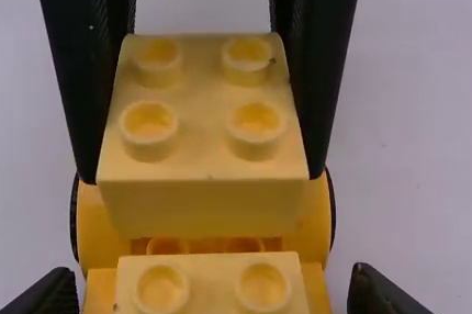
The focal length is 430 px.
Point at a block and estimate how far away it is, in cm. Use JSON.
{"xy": [202, 159], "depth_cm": 7.0}
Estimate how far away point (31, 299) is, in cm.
7.7
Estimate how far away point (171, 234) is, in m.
0.080
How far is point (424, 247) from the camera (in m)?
0.119
